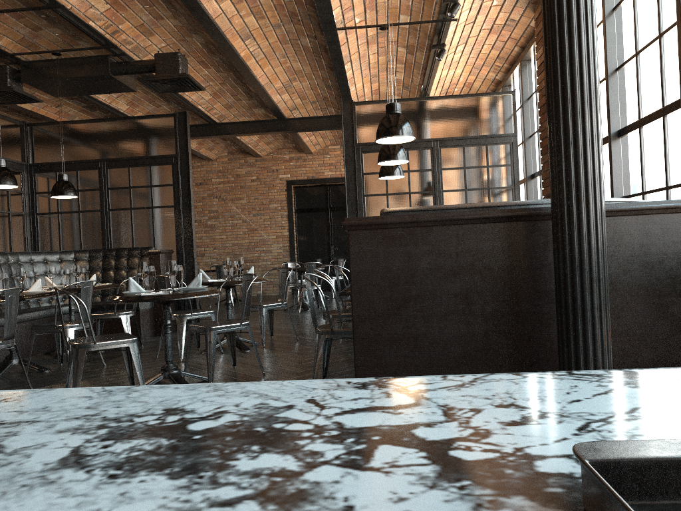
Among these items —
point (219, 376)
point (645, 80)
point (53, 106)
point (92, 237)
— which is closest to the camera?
point (645, 80)

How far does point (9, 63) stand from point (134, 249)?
267cm

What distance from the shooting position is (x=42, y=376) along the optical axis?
17.7 ft

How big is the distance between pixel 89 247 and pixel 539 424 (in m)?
8.93

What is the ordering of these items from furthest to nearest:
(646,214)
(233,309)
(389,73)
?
(233,309) → (389,73) → (646,214)

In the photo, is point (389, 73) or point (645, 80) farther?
point (389, 73)

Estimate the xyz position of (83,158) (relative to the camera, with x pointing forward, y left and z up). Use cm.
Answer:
(844, 368, 138)

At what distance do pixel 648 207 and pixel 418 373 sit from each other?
4.04 feet

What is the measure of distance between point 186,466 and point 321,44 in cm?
745

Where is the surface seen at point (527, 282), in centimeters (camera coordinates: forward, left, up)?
(262, -83, -12)

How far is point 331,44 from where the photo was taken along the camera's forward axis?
7059 millimetres

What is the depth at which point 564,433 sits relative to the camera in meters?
0.31

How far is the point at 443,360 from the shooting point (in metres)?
2.65

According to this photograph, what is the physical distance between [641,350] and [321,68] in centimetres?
676

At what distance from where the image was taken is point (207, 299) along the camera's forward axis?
14.7 m

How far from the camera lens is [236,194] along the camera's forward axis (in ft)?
49.0

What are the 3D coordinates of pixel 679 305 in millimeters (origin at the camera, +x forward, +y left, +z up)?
(2571, -1477, -219)

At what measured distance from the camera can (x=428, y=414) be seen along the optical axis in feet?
1.17

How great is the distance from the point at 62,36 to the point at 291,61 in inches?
114

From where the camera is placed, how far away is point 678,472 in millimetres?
217

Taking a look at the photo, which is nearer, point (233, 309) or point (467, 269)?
point (467, 269)

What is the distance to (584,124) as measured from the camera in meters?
2.28

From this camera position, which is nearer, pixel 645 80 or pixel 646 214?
pixel 646 214
